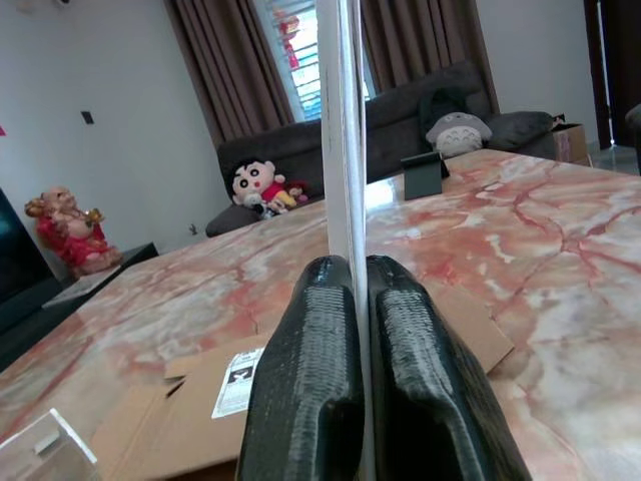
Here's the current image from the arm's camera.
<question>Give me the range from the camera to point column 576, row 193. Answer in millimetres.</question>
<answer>roughly 506mm</answer>
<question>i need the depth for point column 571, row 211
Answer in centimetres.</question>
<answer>roughly 46.3cm</answer>
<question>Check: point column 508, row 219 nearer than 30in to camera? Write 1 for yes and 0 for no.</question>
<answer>1</answer>
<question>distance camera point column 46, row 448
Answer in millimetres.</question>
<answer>roughly 360mm</answer>
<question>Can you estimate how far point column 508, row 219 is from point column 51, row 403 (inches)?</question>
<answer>roughly 22.4in</answer>
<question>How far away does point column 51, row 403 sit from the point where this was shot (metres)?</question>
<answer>roughly 0.450m</answer>
